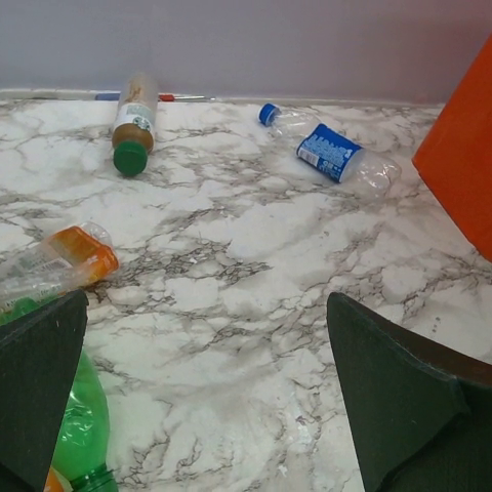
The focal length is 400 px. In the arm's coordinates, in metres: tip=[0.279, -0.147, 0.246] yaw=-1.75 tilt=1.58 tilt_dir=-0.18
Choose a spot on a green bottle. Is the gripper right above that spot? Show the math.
Green bottle: pixel (81, 448)
Where the gripper would land: (155, 457)
Offset right in the picture ≈ -0.054 m
Offset up in the picture ≈ -0.005 m, after correcting for the viewing angle (in raw pixels, the point is above the landing spot)
Picture right, in the arm's axes = (cos(yaw), sin(yaw)) = (cos(-1.75), sin(-1.75)) = (-0.178, -0.984)
Picture up, in the arm's axes = (-sin(yaw), cos(yaw)) = (0.984, -0.178)
Move = offset right · picture right + offset up · picture up = -0.054 · (-0.178, -0.984) + (-0.005) · (0.984, -0.178) = (0.005, 0.054) m
Goal = tip + move = (0.279, -0.147) + (0.005, 0.054) = (0.284, -0.093) m
Length of the move = √(0.005² + 0.054²) = 0.054 m
Lined up (within 0.02 m)? 0.054 ≥ 0.02, so no
